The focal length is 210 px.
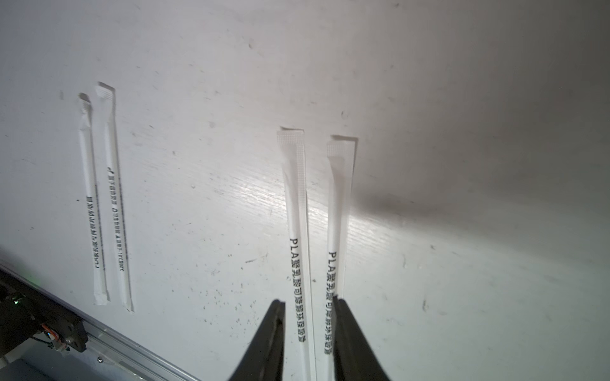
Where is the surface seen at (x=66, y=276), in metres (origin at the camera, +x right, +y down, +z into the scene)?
(-0.307, 0.105, 0.274)

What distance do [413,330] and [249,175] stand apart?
0.470 ft

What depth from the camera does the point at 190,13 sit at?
0.374 ft

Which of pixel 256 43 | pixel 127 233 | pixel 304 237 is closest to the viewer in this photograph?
pixel 256 43

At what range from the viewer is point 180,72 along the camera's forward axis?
12.8cm

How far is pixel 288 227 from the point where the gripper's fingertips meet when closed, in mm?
56

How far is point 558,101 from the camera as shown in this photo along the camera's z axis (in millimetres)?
84

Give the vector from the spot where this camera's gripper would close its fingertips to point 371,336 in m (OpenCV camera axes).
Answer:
(0.046, 0.049, 0.059)

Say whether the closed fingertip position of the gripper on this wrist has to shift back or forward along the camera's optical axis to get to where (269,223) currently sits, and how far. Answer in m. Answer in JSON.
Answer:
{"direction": "forward", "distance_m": 0.051}

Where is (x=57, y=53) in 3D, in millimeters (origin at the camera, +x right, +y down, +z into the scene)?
(-177, -89, 152)

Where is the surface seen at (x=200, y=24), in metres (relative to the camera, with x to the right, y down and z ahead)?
(-0.056, -0.082, 0.114)

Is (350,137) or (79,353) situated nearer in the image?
(350,137)

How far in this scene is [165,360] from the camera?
0.893 ft

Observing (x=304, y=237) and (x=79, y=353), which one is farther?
(x=79, y=353)

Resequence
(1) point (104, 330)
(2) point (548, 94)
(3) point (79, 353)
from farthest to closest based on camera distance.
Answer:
(3) point (79, 353)
(1) point (104, 330)
(2) point (548, 94)

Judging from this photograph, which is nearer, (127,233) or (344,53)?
(344,53)

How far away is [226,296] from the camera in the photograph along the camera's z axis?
18.9cm

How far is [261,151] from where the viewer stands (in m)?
0.129

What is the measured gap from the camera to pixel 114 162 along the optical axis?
17.2 centimetres

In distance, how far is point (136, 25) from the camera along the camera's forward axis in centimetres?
12.6

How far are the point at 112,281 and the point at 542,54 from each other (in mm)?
380

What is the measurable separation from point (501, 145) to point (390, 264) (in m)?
0.078

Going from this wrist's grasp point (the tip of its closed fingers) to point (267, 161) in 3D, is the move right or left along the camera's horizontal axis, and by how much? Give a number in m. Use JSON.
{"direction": "left", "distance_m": 0.024}

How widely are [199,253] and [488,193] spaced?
0.198m

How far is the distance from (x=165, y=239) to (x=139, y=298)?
0.108 metres

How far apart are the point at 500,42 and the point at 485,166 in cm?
4.7

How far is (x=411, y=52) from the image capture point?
0.092 metres
